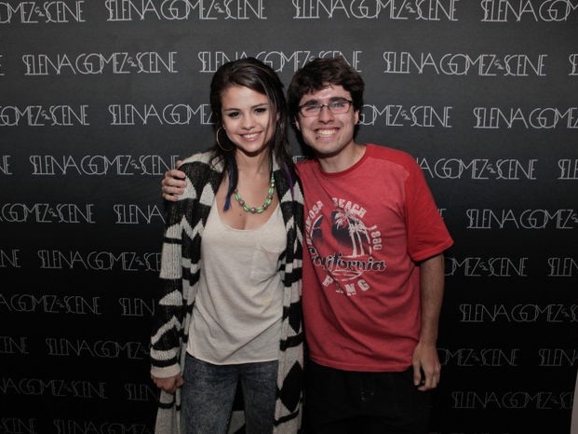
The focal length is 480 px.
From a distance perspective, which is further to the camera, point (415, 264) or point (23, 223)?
point (23, 223)

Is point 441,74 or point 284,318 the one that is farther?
point 441,74

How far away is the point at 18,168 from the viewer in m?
2.10

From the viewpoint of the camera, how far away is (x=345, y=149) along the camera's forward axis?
5.19ft

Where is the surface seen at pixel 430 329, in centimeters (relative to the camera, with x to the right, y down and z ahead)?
(48, 38, 164)

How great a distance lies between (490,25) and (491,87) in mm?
238

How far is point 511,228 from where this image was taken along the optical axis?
6.85 ft

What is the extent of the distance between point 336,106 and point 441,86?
26.5 inches

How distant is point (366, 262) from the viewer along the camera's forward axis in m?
1.58

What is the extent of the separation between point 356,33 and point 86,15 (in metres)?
1.12

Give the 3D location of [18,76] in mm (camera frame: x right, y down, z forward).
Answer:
(-1160, -599, 2028)

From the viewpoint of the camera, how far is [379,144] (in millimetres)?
2044

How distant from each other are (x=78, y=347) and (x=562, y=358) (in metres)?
2.20

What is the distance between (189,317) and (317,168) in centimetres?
68

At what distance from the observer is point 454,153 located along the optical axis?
6.68 feet

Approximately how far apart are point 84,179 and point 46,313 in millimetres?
666

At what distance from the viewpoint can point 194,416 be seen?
5.34 ft

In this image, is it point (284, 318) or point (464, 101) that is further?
point (464, 101)

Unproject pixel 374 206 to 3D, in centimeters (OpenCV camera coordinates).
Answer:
(27, -3, 155)

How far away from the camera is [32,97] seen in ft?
6.70

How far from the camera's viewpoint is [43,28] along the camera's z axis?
1.99 metres
